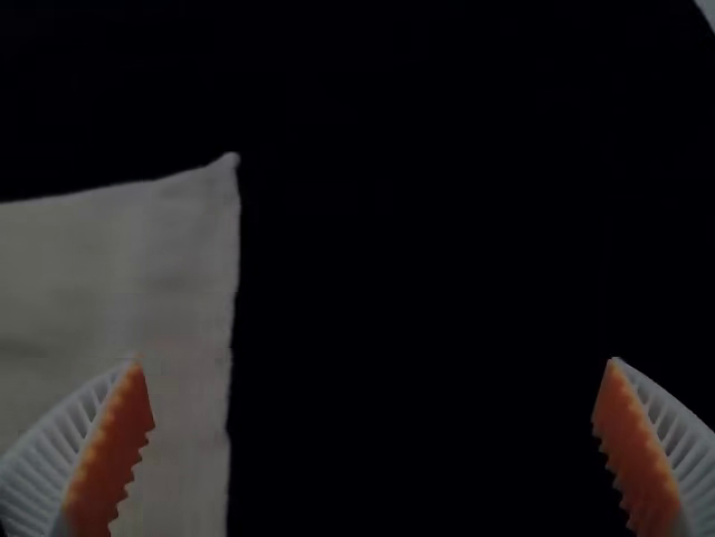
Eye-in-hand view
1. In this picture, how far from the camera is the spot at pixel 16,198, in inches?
14.4 inches.
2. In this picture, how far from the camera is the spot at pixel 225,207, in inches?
12.9 inches.
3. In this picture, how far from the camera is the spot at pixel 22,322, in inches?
12.5 inches.
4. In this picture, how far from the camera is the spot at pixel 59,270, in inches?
13.0 inches.
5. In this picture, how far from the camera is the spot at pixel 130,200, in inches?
13.7 inches.
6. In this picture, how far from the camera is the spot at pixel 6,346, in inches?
12.2 inches.
